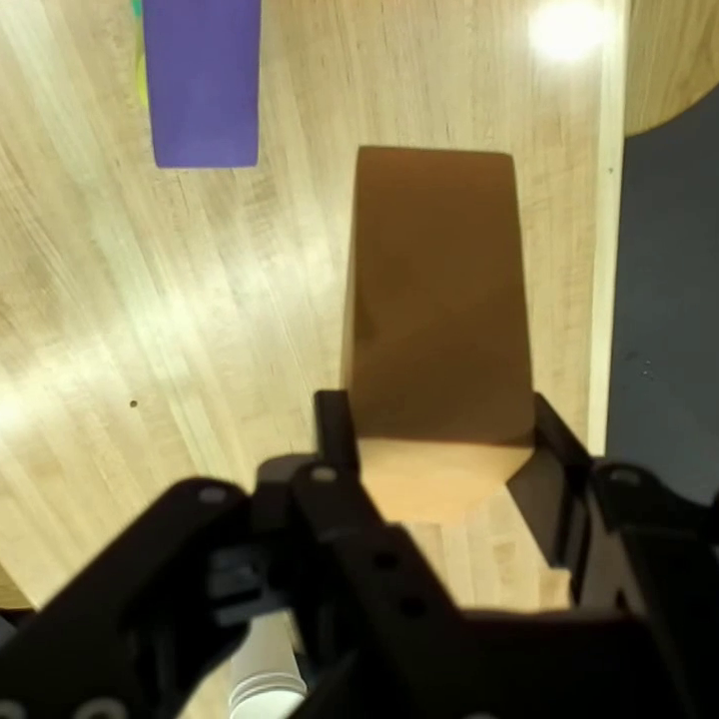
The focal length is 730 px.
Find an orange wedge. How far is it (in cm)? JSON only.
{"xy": [439, 300], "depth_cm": 16.3}
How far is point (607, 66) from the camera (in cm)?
49.9
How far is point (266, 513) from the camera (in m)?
0.122
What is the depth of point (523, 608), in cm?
89.1
